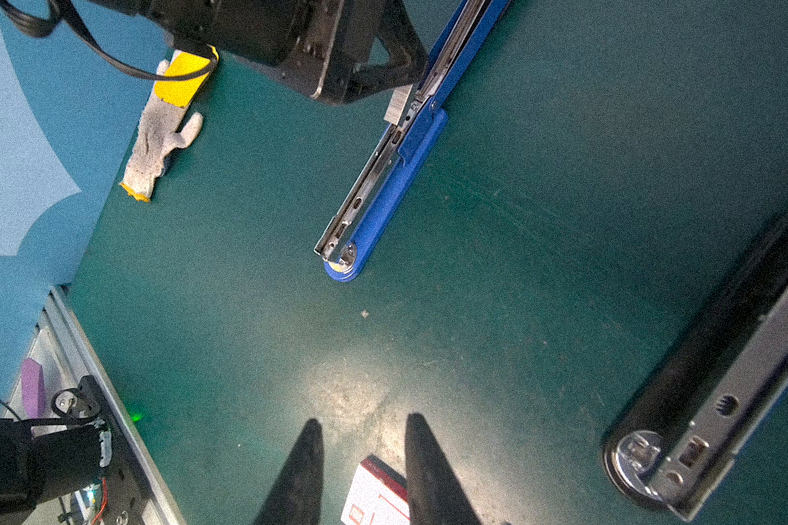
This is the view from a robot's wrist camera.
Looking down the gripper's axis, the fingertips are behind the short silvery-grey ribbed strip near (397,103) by 0.183 m.
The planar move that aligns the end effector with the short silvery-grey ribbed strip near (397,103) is 0.031 m right and 0.070 m up.
